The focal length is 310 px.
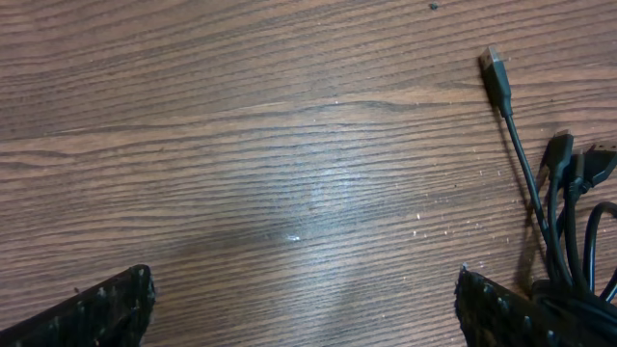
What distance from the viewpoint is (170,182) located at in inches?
7.08

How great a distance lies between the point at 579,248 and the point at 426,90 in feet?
0.47

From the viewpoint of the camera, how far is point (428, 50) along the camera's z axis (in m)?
0.22

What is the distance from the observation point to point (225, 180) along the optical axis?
7.23 inches

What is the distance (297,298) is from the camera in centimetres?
17.4

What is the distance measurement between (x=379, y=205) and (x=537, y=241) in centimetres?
10.6

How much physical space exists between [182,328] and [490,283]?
0.495 ft

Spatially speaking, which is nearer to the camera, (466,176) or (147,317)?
(147,317)

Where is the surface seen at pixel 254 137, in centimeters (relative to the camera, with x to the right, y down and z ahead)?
(-3.3, -2.2, 19.1)

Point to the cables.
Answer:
[565,222]

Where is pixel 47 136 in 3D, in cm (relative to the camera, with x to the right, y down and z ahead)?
(-15.0, -2.1, 17.7)

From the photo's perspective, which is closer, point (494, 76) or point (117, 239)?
point (117, 239)

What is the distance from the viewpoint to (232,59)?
0.658ft

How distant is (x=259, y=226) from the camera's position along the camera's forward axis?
18.0 cm

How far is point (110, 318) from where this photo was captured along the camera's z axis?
0.08 metres

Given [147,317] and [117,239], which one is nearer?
[147,317]

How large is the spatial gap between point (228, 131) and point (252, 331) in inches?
4.49

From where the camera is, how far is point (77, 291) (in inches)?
6.39
